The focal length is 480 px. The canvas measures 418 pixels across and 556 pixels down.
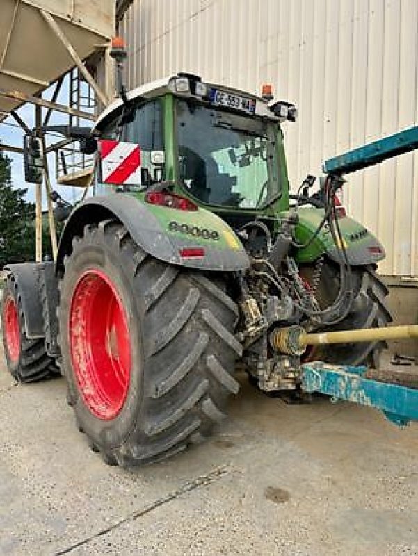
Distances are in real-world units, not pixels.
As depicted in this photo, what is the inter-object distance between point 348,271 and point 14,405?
264 centimetres

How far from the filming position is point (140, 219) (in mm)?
2268

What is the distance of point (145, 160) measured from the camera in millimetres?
2869

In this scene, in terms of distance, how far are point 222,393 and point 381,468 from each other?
3.31 ft

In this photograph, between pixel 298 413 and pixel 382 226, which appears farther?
pixel 382 226

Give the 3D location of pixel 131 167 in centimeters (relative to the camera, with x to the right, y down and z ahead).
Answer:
(-46, -66, 284)

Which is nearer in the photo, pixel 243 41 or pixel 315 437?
pixel 315 437

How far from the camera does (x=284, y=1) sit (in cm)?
628

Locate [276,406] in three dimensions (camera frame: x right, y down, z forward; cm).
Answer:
(49, 94, 349)

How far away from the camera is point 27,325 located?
3781 millimetres

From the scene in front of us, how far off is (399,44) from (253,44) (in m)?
2.35

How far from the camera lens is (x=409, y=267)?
512 cm

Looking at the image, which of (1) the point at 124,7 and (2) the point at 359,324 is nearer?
(2) the point at 359,324

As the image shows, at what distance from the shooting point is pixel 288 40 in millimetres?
6277

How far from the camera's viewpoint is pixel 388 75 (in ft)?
17.0

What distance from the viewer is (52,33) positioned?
302 inches

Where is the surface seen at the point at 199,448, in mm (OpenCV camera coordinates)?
(-53, 998, 2783)

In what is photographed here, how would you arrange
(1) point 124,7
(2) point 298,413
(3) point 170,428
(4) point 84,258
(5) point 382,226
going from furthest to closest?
(1) point 124,7
(5) point 382,226
(2) point 298,413
(4) point 84,258
(3) point 170,428

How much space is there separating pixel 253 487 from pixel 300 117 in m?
5.06

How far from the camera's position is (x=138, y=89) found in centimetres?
302

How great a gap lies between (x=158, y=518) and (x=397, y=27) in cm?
531

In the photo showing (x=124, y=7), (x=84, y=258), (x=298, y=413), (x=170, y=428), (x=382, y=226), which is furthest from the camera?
(x=124, y=7)

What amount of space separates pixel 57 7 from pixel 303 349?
724 centimetres
